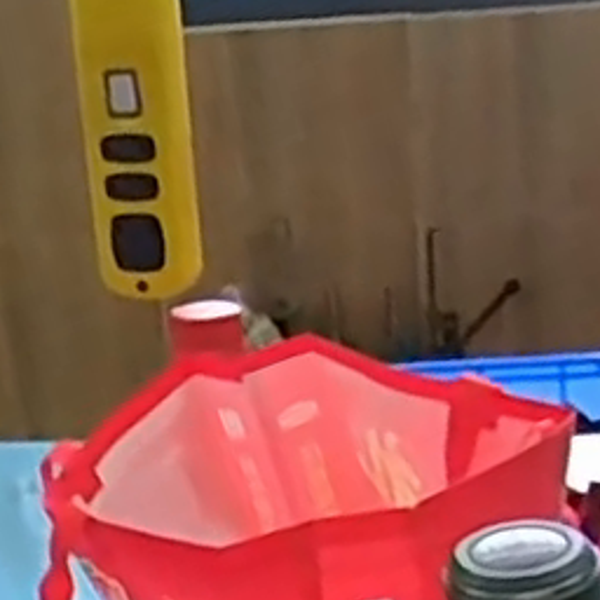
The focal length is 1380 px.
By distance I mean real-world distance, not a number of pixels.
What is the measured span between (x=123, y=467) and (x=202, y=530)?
0.254 feet

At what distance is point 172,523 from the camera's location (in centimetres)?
101.4

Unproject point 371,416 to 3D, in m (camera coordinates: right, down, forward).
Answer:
(0.047, 0.077, 0.912)

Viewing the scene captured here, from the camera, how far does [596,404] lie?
6.039 ft

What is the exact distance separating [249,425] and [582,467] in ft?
1.655

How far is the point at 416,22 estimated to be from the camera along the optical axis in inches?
110.87

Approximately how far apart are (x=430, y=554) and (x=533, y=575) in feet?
0.243

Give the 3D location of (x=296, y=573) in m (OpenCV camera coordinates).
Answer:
(-0.002, 0.136, 0.680)

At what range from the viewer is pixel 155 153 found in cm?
79.5

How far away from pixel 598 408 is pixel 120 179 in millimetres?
1169

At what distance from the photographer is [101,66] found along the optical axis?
790 millimetres

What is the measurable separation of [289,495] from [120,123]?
31.6 cm

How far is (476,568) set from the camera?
24.46 inches

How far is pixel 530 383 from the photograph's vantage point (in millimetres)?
1943

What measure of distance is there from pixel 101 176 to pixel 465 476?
27.8 centimetres

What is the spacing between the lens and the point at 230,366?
3.095 ft

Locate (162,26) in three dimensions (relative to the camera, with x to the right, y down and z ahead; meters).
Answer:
(-0.075, -0.148, 0.773)

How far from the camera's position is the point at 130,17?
775 mm
